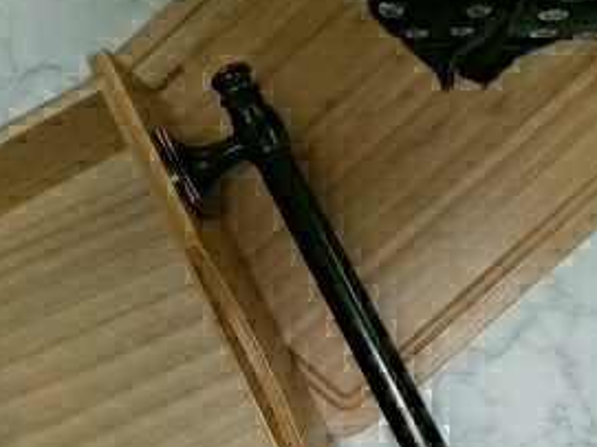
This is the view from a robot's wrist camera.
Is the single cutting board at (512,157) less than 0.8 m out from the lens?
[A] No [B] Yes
B

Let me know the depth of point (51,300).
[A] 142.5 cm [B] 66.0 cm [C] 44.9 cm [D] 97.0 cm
C

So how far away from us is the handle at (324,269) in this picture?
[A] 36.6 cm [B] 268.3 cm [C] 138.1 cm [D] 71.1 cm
A

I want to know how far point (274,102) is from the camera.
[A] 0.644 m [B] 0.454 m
B

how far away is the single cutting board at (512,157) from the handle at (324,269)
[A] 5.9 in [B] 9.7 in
A

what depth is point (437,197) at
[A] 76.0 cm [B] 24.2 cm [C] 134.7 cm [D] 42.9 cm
D

